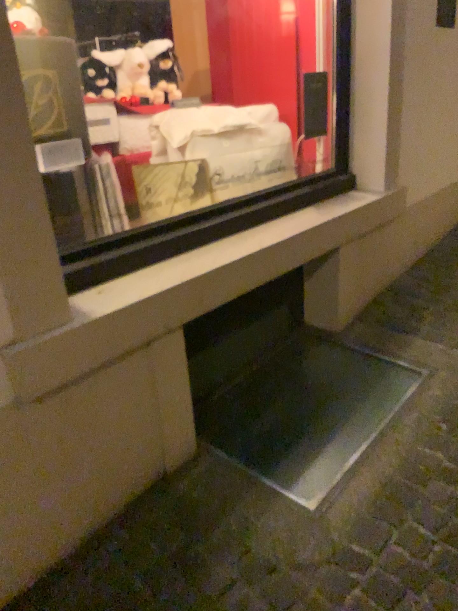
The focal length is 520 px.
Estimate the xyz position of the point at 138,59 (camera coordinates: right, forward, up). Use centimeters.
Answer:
(-47, 272, 126)

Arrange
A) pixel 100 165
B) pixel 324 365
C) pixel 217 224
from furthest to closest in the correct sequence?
pixel 324 365, pixel 217 224, pixel 100 165

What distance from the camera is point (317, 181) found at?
8.24ft

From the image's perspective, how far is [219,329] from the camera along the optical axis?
2209 mm

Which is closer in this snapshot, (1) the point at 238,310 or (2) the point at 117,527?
(2) the point at 117,527

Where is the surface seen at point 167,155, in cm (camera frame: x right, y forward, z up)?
(-29, 249, 69)

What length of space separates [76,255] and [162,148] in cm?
110

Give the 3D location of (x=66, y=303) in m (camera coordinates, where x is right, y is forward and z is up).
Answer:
(-0.44, 1.42, -0.01)

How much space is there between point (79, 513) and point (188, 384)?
0.71 meters

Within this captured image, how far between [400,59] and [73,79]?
1.67 m

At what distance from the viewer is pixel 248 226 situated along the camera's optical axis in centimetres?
212

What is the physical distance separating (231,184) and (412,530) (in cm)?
159

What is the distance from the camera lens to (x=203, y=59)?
347 centimetres

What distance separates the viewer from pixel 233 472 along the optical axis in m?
1.82

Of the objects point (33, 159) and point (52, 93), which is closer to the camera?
point (33, 159)

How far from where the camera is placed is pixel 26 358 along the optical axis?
128 cm

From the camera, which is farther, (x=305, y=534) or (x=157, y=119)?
(x=157, y=119)

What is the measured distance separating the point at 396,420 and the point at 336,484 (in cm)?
41

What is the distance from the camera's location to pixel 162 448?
176cm

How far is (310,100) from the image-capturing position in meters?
2.72

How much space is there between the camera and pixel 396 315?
2.66 metres

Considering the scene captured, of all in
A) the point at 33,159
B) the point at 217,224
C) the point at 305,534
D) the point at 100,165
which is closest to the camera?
the point at 33,159

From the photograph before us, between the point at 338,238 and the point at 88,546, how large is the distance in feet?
5.16
